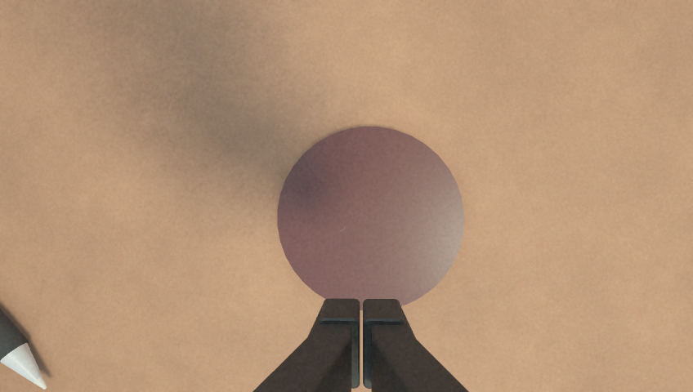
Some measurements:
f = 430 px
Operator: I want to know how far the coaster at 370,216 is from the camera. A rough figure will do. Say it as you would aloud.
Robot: nine inches
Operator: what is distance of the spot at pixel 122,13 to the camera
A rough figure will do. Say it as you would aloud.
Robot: nine inches
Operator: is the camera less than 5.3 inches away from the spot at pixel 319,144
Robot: no
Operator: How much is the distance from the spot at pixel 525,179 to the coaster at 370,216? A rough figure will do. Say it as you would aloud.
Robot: three inches
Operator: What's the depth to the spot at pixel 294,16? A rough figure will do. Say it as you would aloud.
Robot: nine inches
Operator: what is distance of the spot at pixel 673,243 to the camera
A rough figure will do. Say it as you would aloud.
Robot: nine inches
